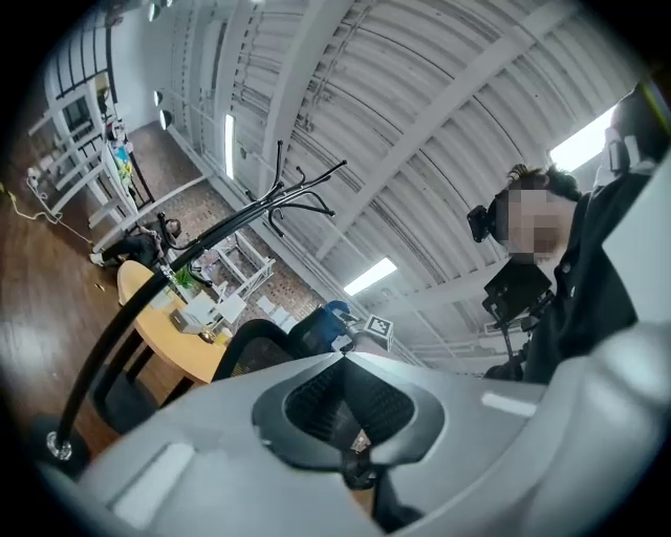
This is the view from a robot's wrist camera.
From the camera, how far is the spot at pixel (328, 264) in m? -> The spot at pixel (328, 264) sits 3.32 metres from the camera.
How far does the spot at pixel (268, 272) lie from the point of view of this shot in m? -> The camera sees the spot at pixel (268, 272) at a depth of 2.76 metres.
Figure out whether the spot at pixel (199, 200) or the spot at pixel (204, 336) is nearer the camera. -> Between the spot at pixel (204, 336) and the spot at pixel (199, 200), the lens is nearest to the spot at pixel (204, 336).
